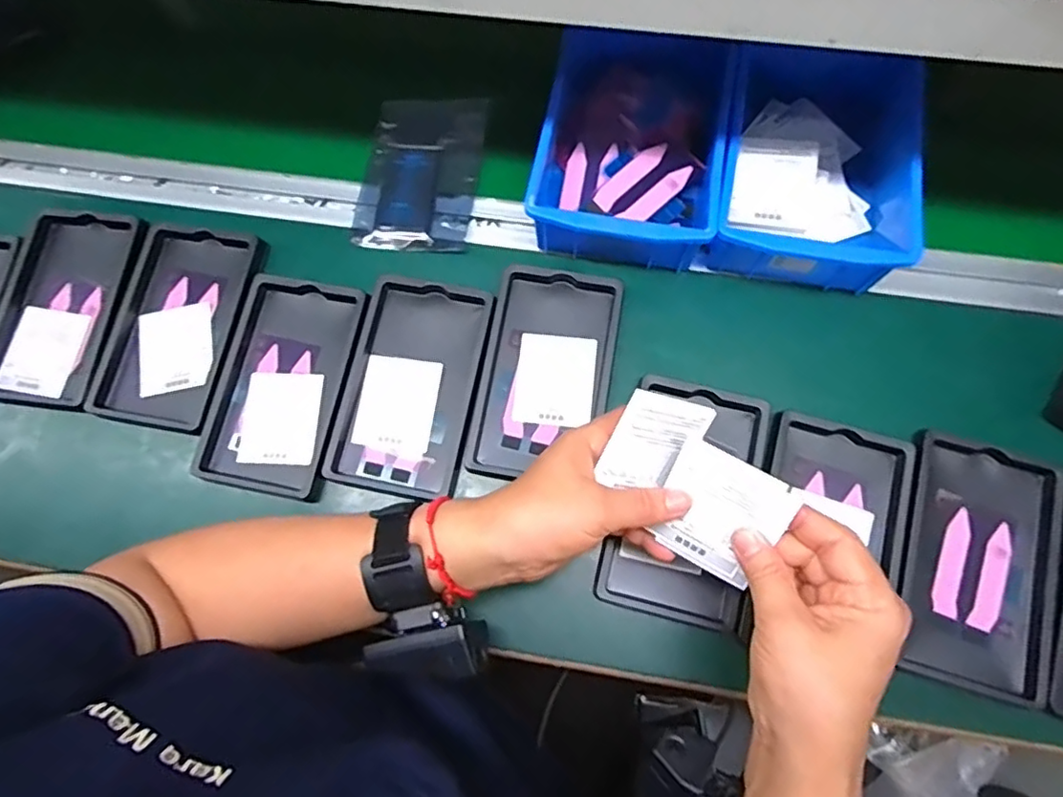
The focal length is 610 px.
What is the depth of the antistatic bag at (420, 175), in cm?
50.3
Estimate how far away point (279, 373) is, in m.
0.447
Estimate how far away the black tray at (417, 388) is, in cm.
45.4
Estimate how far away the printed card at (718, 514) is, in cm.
33.9
